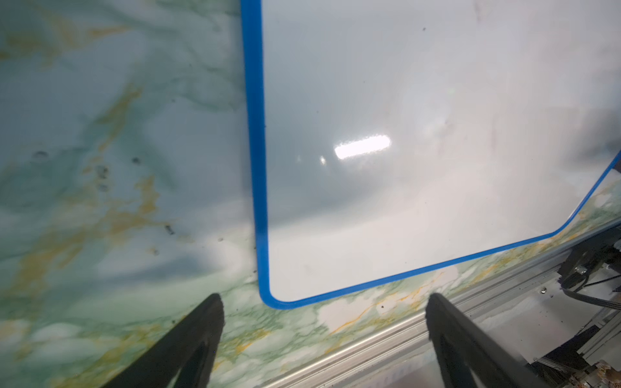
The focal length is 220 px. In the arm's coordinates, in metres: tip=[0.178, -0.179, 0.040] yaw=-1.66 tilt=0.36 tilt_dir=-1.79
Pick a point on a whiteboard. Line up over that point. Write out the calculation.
Whiteboard: at (434, 116)
Where the gripper would land: (299, 252)
Error right in the image ≈ 0.071 m
Error up in the image ≈ 0.065 m
Image right, in the arm's axes = (cos(yaw), sin(yaw)) = (cos(-1.66), sin(-1.66)) = (-0.089, -0.996)
Image up, in the arm's axes = (-sin(yaw), cos(yaw)) = (0.996, -0.089)
Move = error right · image right + error up · image up = 0.071 · (-0.089, -0.996) + 0.065 · (0.996, -0.089) = (0.058, -0.077) m
New position = tip + move = (0.178, -0.179) + (0.058, -0.077) = (0.236, -0.256) m
Distance to move = √(0.058² + (-0.077)²) = 0.096 m
Already lined up (within 0.02 m)? 0.096 ≥ 0.02, so no
